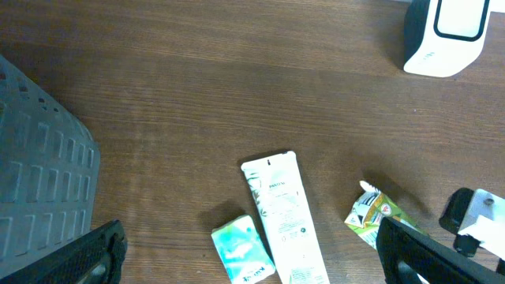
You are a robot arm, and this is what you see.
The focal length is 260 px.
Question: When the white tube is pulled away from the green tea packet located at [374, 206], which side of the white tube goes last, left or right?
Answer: right

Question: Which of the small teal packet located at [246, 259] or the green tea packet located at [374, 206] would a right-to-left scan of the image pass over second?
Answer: the small teal packet

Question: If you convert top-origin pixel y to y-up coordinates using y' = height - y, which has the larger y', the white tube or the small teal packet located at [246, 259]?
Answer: the white tube

